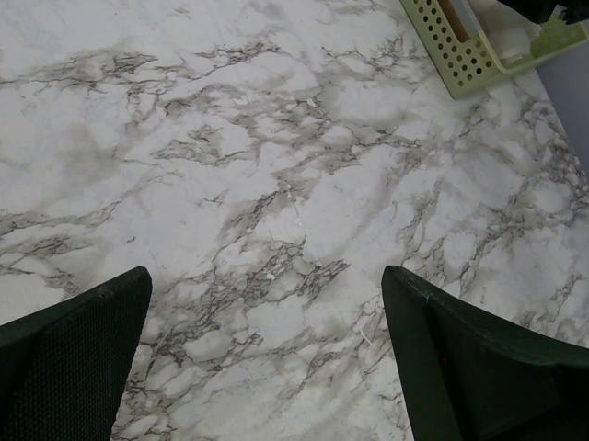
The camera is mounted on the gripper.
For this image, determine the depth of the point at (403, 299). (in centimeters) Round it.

Roughly 13 centimeters from the viewpoint.

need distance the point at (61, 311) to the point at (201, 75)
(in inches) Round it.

I get 13 inches.

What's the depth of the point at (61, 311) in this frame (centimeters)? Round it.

Roughly 10 centimeters.

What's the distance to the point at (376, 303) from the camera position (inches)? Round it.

17 inches or so.

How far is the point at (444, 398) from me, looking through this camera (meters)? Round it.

It's 0.10 meters away.

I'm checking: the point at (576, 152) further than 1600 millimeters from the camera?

No.

